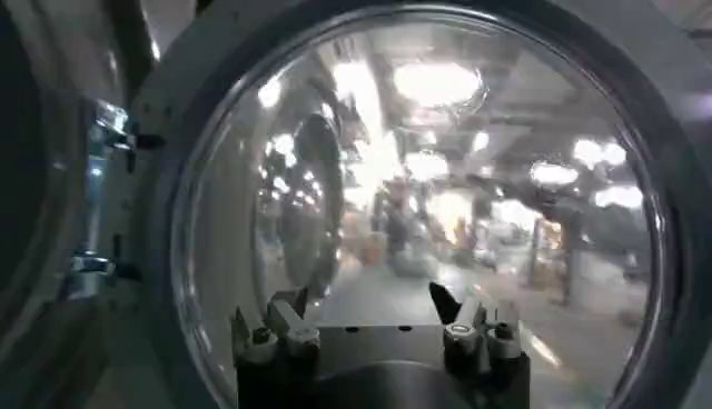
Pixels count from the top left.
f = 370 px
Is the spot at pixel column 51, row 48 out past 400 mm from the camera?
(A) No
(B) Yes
A
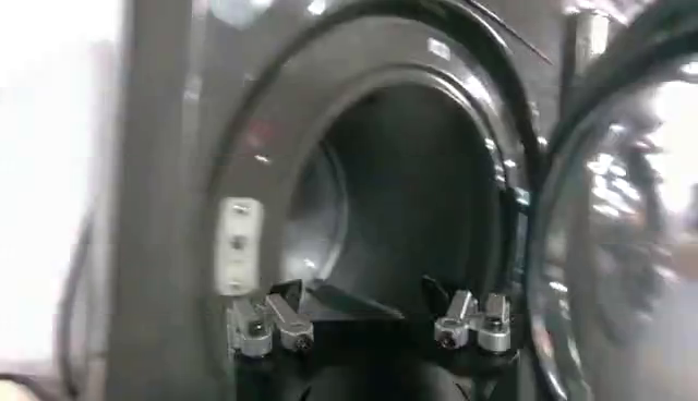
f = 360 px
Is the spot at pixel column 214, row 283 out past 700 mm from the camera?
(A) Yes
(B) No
B
